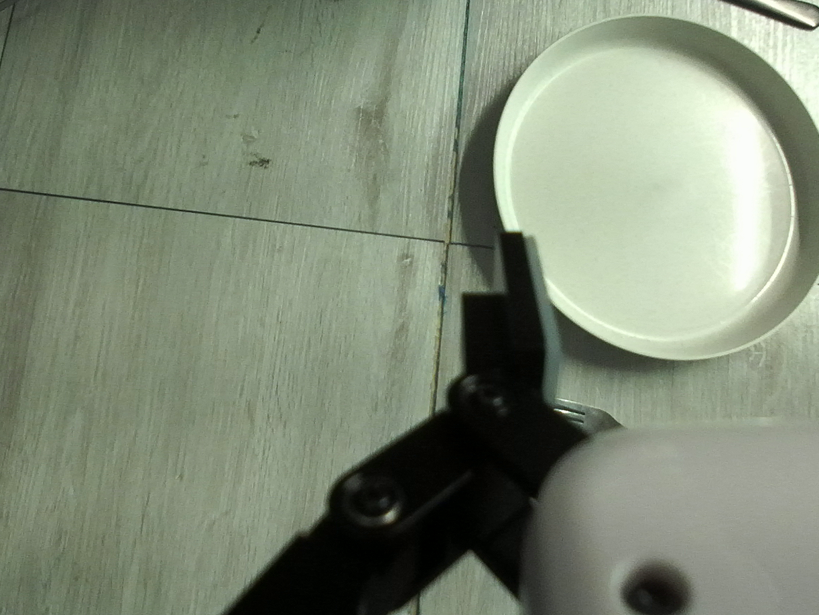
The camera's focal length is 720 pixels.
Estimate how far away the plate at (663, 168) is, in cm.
50.4
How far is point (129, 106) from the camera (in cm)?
48.8
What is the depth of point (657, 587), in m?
0.07
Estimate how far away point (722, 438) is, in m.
0.08
